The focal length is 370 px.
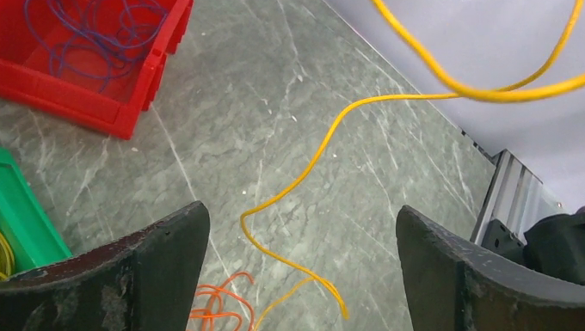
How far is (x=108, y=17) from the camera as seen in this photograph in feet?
1.312

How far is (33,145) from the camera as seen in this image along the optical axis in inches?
12.43

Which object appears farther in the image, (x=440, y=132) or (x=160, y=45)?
(x=440, y=132)

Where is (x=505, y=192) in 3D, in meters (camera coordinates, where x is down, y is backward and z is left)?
(0.043, -0.579, -0.346)

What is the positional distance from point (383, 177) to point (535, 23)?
340mm

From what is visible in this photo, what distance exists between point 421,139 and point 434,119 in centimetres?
7.0

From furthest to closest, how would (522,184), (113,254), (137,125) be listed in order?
(522,184), (137,125), (113,254)

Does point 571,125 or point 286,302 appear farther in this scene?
point 571,125

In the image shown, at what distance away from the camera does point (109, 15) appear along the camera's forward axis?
400 millimetres

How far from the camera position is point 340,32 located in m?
0.613

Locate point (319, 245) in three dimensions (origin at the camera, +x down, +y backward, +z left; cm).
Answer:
(8.3, -38.2, -2.9)

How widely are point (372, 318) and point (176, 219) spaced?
0.981 feet

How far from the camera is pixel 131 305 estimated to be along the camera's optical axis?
9.0 centimetres

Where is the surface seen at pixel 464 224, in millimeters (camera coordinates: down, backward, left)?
(82, -497, -239)

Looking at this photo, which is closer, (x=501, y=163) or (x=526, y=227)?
(x=526, y=227)

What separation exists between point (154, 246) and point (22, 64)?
33.2cm

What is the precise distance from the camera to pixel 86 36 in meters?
0.384

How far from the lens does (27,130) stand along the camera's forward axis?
0.320 metres

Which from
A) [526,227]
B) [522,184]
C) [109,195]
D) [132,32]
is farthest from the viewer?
[522,184]

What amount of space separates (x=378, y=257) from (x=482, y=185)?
269 mm

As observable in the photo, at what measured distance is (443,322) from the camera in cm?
9.3

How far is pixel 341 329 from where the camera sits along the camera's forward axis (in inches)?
13.57

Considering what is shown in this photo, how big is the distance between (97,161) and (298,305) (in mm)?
219
